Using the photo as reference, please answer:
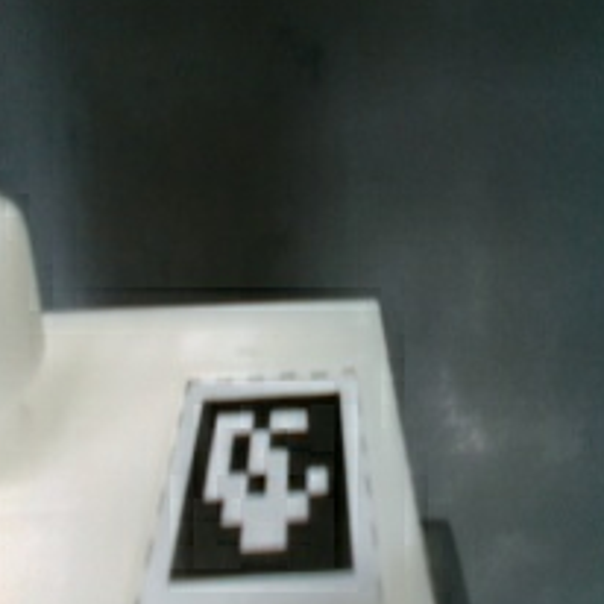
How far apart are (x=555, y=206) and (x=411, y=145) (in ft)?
0.14

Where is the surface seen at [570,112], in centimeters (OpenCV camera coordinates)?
(7.3, -2.9, 12.5)

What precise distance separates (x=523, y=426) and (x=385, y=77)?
0.255ft

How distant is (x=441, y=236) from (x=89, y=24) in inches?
4.00

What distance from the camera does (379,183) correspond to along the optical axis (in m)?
0.13

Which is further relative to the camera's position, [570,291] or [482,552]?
[482,552]

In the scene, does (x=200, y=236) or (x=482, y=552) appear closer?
(x=200, y=236)

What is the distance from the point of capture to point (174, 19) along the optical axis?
123 mm

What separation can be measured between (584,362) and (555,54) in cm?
5.5

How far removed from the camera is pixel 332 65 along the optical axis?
125 mm

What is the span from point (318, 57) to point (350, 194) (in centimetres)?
2.3

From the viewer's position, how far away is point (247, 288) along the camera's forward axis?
0.14 m

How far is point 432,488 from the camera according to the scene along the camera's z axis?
15.3 centimetres

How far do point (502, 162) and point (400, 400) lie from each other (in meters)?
0.05

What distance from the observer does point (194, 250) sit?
137mm

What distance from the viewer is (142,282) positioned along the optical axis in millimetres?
140

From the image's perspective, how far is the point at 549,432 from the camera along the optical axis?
0.15 m

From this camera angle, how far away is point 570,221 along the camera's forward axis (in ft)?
0.43

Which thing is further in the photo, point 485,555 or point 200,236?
point 485,555

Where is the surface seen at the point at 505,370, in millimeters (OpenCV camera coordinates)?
(63, 12, 143)

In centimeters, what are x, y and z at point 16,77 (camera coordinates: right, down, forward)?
(-7.7, -3.4, 12.8)
